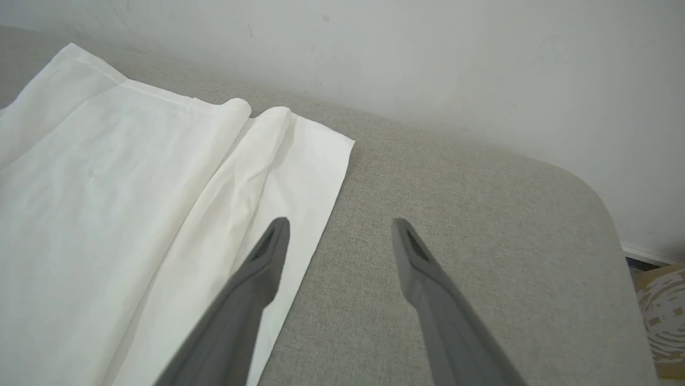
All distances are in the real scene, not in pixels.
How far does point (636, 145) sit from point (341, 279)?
57.8 cm

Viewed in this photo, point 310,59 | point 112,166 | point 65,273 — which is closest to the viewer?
point 65,273

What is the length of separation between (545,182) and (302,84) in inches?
16.59

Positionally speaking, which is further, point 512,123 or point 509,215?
point 512,123

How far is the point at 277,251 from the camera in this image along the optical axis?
10.5 cm

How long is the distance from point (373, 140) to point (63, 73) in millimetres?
391

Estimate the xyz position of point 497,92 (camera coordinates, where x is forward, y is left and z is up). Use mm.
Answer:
(425, -253, 197)

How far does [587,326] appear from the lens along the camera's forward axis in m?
0.241

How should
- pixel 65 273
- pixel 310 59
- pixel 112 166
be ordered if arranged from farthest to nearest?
1. pixel 310 59
2. pixel 112 166
3. pixel 65 273

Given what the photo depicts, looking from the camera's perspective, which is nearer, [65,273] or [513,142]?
[65,273]

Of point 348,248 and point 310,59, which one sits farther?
point 310,59

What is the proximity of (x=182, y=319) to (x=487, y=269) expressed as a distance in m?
0.264

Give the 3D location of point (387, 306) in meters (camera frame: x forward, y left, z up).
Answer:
(0.219, -0.037, -0.077)

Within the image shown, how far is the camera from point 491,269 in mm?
255

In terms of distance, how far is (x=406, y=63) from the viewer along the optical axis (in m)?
0.423

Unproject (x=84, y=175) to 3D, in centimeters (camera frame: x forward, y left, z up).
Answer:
(23.5, 23.8, 3.5)

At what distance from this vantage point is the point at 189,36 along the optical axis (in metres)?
0.459

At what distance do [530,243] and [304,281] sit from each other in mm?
243

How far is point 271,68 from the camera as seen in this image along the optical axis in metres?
0.478

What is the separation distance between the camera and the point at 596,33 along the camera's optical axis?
0.329 meters

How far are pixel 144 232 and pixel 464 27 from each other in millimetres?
460

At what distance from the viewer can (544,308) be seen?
242 millimetres

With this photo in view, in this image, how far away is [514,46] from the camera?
0.368m
